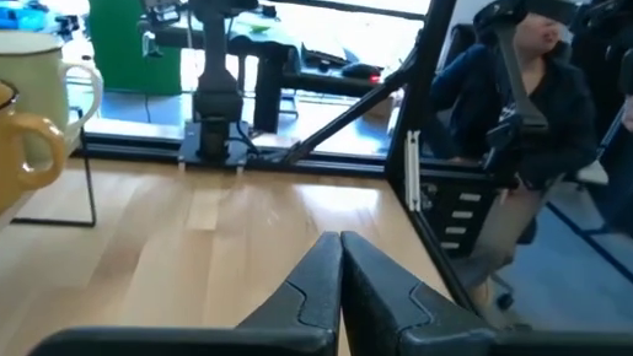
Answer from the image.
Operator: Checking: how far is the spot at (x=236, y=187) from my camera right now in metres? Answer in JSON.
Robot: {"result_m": 0.71}
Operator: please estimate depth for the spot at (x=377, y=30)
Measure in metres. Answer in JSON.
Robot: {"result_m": 3.48}
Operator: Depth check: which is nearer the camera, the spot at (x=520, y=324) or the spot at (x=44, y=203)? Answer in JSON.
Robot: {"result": "spot at (x=44, y=203)"}
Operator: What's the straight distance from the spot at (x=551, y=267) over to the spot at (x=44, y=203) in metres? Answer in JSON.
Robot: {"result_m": 2.32}
